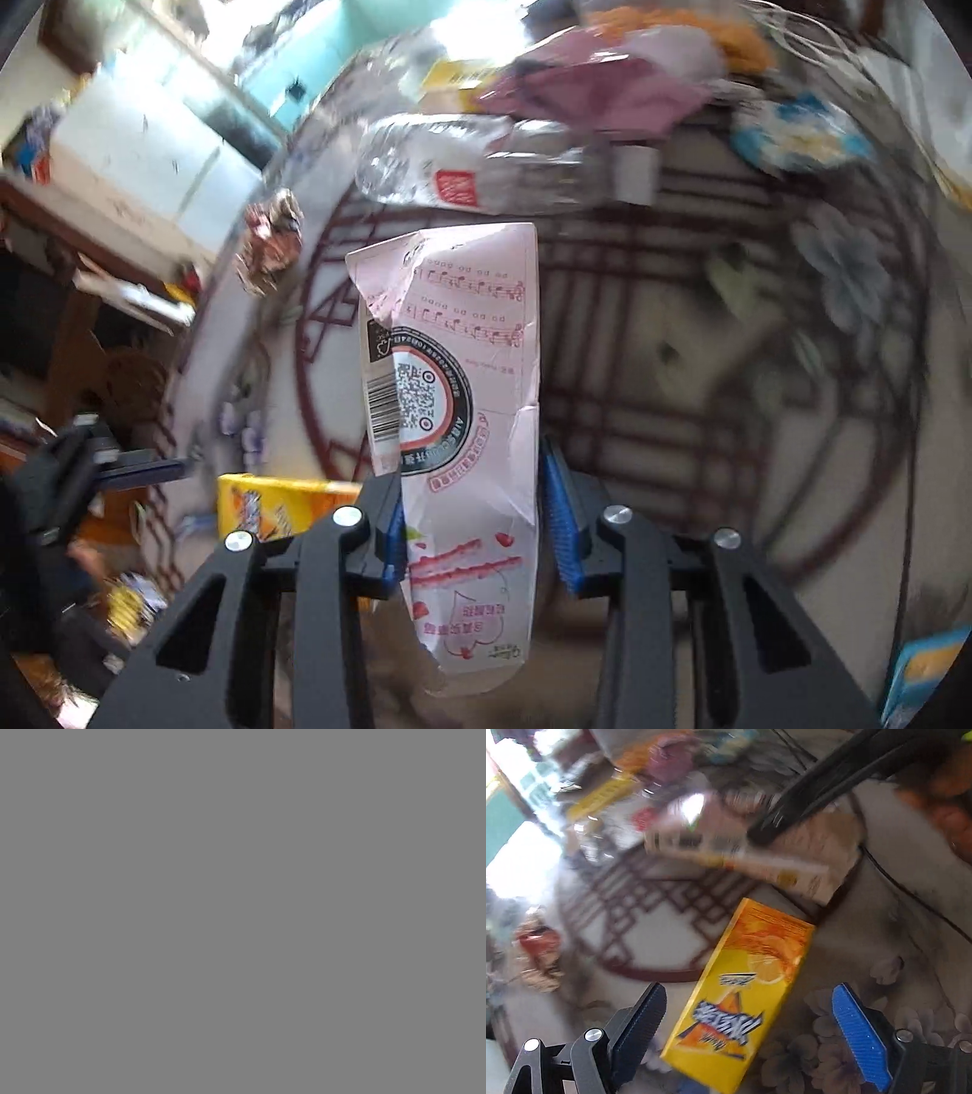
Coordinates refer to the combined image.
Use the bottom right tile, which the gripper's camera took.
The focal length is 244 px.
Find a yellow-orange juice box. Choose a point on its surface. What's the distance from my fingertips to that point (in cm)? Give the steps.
Where the fingertips would meet: pixel (749, 985), depth ≈ 13.1 cm
Yellow-orange juice box: pixel (746, 988), depth ≈ 16.2 cm
Forward = object depth − fingertip depth = 16.2 − 13.1 = 3.1 cm
Right of the fingertips ≈ -0.3 cm
Down from the fingertips ≈ 1.1 cm
Distance = √(forward² + right² + down²) = √(3.1² + (-0.3)² + 1.1²) = 3.3 cm
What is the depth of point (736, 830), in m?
0.183
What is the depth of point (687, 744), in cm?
21.5
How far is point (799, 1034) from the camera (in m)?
0.181
